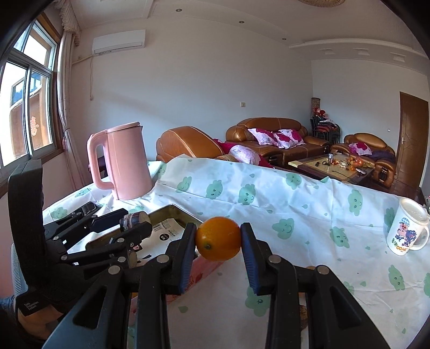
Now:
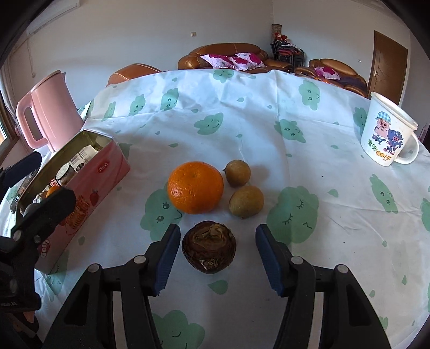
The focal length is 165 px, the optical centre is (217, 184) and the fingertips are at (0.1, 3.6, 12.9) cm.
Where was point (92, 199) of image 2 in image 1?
[197, 279]
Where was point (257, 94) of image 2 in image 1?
[318, 203]
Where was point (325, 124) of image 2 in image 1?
[363, 227]
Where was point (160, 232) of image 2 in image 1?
[261, 311]
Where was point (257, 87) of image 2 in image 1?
[319, 197]
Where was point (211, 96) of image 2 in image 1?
[282, 199]
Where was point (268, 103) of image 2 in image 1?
[325, 211]
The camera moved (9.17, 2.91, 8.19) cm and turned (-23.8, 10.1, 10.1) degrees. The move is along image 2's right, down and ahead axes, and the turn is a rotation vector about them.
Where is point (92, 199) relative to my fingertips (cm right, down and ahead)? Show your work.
Match in image 1: (197, 279)
Lens distortion: too large to triangulate
Estimated depth ≈ 14.9 cm
Right of the camera ≈ -14.2 cm
Down from the camera ≈ 1.7 cm
Offset = (right, down, depth) - fingertips = (-14.2, 1.7, 14.9) - (0.1, 3.6, 12.9) = (-14.3, -1.9, 2.0) cm
Between the fingers? no
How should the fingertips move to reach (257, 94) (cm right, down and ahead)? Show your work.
Match in image 1: (318, 203)
Lens distortion: too large to triangulate
Estimated depth ≈ 26.4 cm
Right of the camera ≈ 7.5 cm
Down from the camera ≈ -16.5 cm
Offset = (right, down, depth) - fingertips = (7.5, -16.5, 26.4) - (0.1, 3.6, 12.9) = (7.4, -20.1, 13.5) cm
Between the fingers? no
